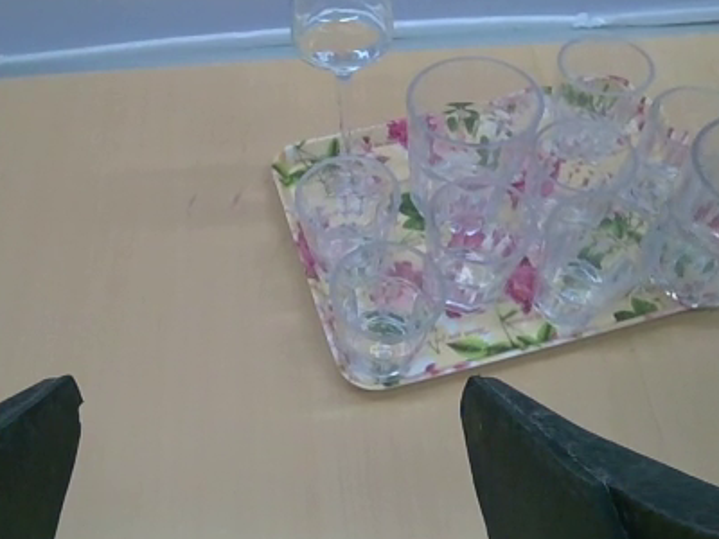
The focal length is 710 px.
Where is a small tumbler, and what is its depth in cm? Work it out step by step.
Position in the image: (387, 290)
Opposite edges: (329, 277), (425, 337)
Span in the image = sqrt((425 - 329)**2 + (337 - 277)**2) = 113 px
True span ~ 7.5 cm
Depth = focal length * true span / span in the image = 710 * 7.5 / 113 = 47.1 cm
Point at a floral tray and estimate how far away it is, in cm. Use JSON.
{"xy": [462, 344], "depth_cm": 44.5}
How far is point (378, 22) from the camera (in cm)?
38.9
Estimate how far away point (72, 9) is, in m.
0.613
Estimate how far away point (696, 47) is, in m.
0.588
